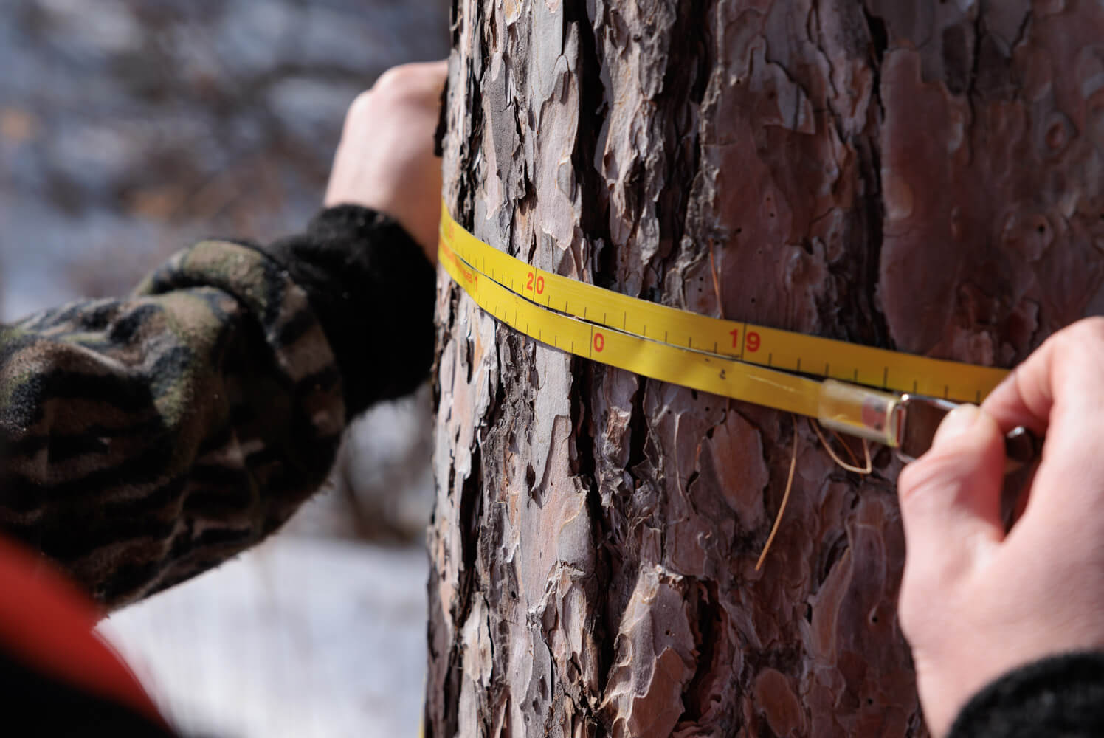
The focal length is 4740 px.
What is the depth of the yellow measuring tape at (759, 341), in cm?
137.3
